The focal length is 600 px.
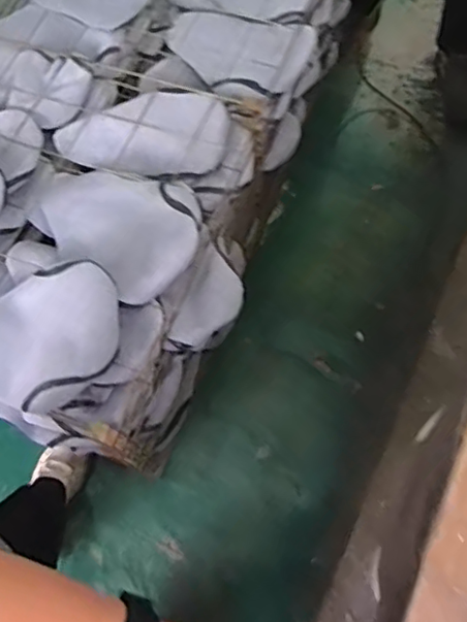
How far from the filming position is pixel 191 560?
125.5cm

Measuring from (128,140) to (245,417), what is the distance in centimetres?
65.2

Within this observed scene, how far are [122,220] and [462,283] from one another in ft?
2.443

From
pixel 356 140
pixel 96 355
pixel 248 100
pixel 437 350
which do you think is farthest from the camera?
pixel 356 140

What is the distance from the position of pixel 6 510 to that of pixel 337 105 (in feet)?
4.265

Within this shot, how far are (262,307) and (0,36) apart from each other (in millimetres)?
784

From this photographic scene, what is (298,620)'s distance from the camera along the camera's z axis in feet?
3.880

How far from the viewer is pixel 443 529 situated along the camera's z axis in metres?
0.575

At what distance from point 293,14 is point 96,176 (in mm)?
486

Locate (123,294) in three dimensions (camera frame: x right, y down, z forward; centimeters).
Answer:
(-15.8, -2.4, 86.7)

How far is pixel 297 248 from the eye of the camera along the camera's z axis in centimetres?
146.3

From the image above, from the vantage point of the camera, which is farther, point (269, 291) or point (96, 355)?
point (269, 291)

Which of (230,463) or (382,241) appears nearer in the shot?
(230,463)

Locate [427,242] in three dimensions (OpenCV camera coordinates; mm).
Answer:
(485, -171, 1501)

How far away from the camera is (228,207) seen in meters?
1.063

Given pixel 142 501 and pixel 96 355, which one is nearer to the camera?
pixel 96 355

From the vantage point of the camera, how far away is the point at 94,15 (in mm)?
1118

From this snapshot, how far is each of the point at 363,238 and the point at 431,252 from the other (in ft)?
0.568

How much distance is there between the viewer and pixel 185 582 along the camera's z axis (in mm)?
1236

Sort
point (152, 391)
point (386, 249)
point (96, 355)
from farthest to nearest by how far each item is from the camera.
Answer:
1. point (386, 249)
2. point (152, 391)
3. point (96, 355)

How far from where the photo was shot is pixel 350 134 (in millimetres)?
1639

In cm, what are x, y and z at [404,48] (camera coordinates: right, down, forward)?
(53.9, -82.8, 185.4)

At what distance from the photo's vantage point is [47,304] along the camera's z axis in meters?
0.906
